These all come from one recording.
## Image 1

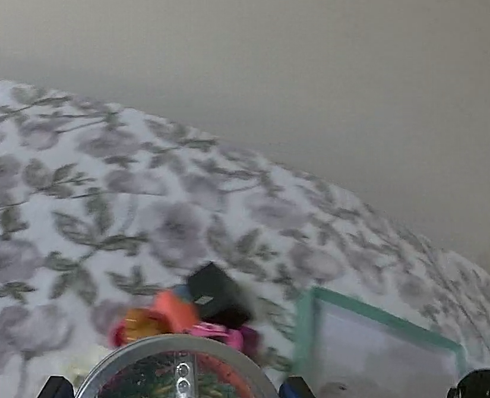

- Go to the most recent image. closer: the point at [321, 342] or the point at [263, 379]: point at [263, 379]
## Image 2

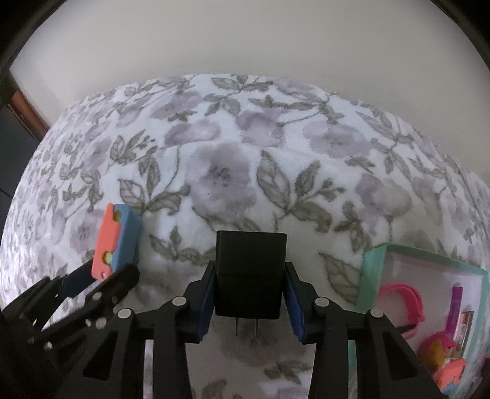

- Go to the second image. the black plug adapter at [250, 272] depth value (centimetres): 10
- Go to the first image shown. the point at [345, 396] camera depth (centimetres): 29
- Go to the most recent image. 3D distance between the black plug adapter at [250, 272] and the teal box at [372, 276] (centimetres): 9
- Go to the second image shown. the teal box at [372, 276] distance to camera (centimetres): 11
